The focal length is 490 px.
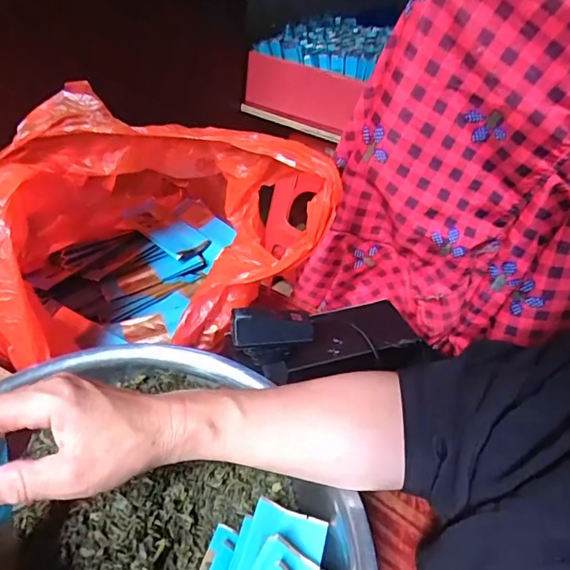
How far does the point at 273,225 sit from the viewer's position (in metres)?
1.27

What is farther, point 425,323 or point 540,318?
point 425,323

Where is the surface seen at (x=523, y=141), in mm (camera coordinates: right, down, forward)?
(188, -114, 404)

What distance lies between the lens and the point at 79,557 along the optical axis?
12.79 inches

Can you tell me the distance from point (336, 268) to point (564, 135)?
26.6 centimetres

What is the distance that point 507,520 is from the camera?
0.28m

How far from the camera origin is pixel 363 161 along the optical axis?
45.7 cm

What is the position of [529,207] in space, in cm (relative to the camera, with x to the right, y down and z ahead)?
(20.7, -6.7, 43.5)

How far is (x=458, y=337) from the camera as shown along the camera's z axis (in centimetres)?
54.3

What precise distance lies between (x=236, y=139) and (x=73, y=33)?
2.073 ft

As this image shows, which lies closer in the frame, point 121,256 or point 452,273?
point 452,273

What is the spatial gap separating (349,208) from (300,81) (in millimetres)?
536

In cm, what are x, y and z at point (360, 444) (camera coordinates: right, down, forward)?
(5.0, 10.9, 34.0)

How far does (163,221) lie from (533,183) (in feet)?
1.42

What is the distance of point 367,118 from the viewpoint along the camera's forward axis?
44.6 centimetres

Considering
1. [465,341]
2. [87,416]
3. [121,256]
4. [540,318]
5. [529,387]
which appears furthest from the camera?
[121,256]

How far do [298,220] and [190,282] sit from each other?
711 mm

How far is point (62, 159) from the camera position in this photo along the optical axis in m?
0.47

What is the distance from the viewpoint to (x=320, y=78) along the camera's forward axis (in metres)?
0.93

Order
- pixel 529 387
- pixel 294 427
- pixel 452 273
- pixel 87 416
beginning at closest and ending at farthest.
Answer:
pixel 87 416 → pixel 529 387 → pixel 294 427 → pixel 452 273

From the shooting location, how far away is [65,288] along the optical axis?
54.8 cm

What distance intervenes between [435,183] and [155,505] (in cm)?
35.5

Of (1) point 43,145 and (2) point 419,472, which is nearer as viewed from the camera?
(2) point 419,472
